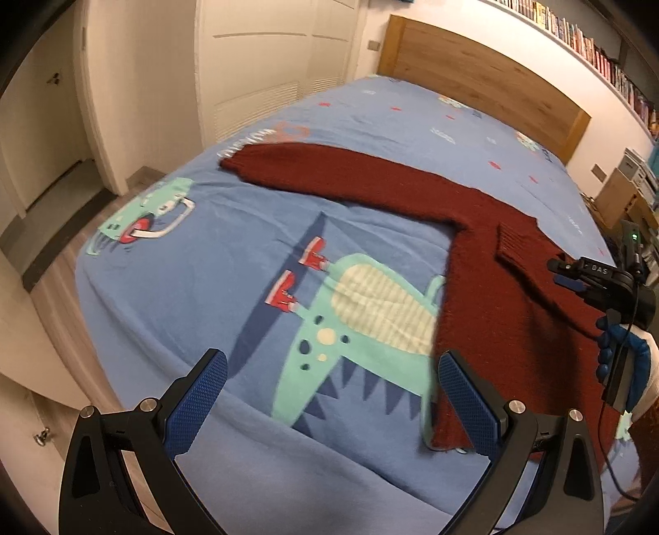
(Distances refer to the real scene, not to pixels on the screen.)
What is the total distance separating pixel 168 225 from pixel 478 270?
452mm

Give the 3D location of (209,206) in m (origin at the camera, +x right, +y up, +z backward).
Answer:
(-0.187, 0.111, -0.347)

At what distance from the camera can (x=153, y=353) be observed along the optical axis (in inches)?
8.37

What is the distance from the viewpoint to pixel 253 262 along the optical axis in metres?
0.296

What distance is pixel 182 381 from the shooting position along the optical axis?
0.077 metres

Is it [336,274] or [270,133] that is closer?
[336,274]

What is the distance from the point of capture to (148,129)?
2.711 feet

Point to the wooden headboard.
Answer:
[486, 78]

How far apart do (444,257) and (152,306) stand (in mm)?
380

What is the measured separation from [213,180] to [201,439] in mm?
390

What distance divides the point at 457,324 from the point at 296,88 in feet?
4.750

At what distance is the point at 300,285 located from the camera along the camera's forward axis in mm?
286

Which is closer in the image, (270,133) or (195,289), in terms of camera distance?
(195,289)

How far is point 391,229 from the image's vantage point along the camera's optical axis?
0.350 m

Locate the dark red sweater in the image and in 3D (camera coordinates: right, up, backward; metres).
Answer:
(507, 296), at (0.245, -0.024, -0.298)

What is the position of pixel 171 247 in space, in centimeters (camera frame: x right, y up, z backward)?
(-21.7, 4.3, -29.6)

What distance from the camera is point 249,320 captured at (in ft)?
0.837

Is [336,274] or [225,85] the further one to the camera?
[225,85]

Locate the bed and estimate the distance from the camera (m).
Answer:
(206, 268), 0.285 m

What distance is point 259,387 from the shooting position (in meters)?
0.219
